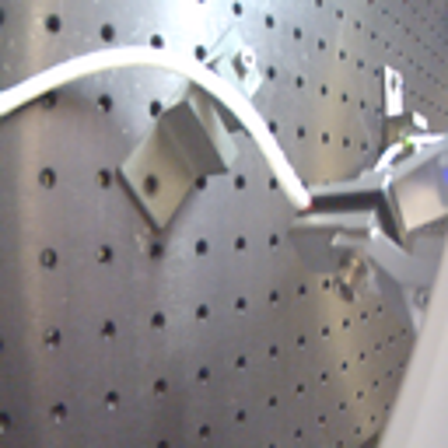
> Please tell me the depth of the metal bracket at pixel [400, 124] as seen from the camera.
11.0 inches
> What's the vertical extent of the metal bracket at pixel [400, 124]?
1.1 inches
